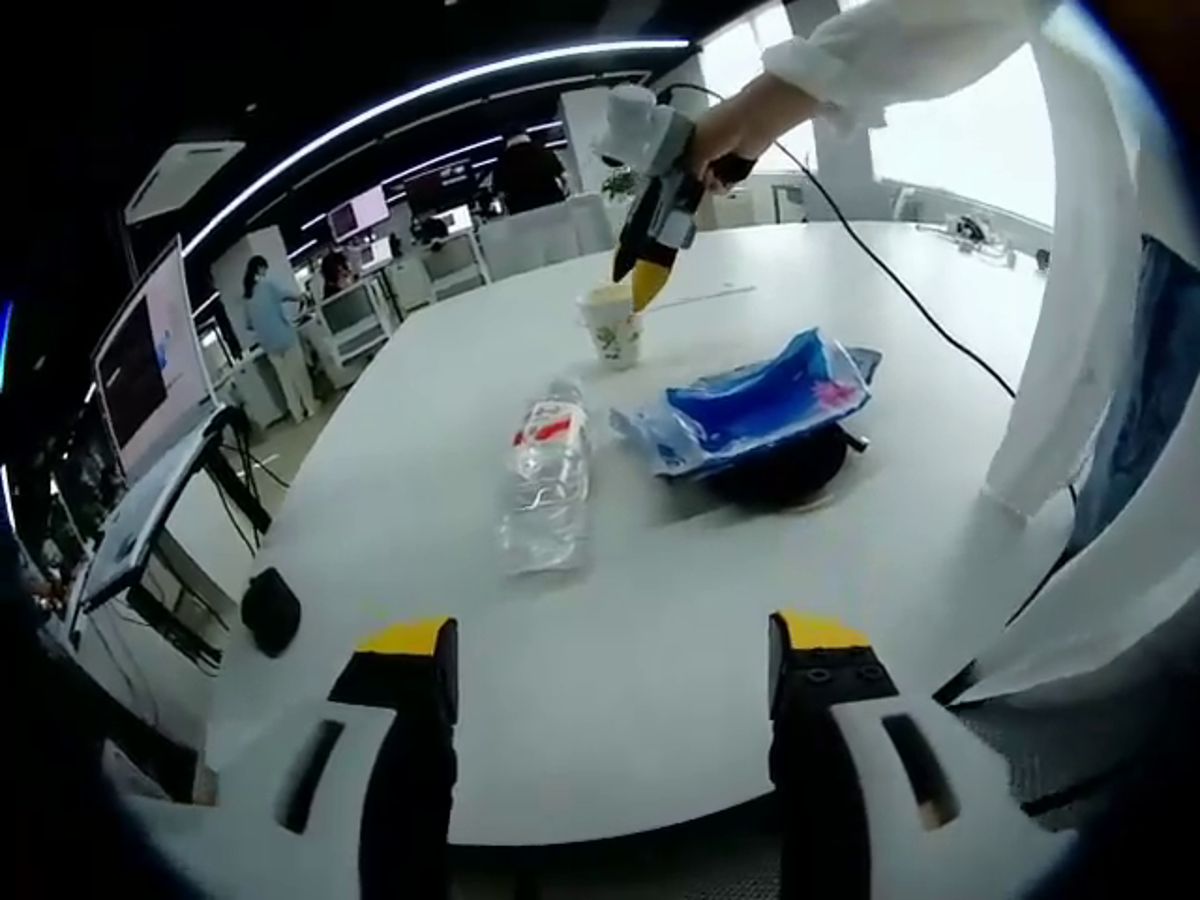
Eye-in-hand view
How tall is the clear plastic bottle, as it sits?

2.2 in

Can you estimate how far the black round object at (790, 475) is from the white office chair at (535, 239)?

48.6 in

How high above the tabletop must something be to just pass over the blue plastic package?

2.7 in

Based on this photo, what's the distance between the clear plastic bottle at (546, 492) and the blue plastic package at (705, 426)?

4.4 in

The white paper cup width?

2.2 in

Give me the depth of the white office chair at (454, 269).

96.2 in

